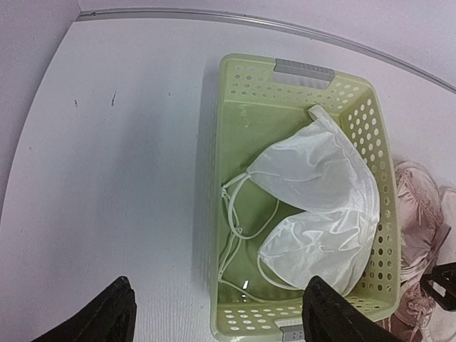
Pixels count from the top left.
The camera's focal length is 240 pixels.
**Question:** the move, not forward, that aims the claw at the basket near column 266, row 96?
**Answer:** Move 6.2cm right and 3.8cm up.

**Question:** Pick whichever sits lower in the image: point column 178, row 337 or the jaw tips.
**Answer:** In the image, point column 178, row 337 appears lower than the jaw tips.

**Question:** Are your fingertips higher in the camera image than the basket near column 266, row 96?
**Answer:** No.

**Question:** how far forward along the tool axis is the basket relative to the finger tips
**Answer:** I'd say 26.3cm.

